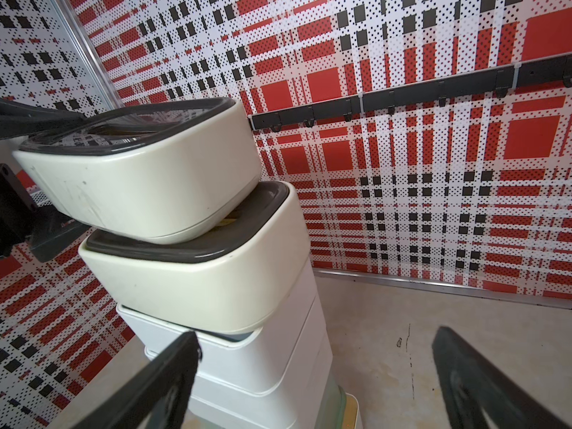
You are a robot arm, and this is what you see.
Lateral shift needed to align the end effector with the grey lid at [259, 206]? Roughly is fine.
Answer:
4 cm left.
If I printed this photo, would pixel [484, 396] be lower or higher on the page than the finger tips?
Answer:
Lower.
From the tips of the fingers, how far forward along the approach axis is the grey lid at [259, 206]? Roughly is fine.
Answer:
11 cm.
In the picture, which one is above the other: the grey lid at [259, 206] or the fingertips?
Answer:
The grey lid at [259, 206].
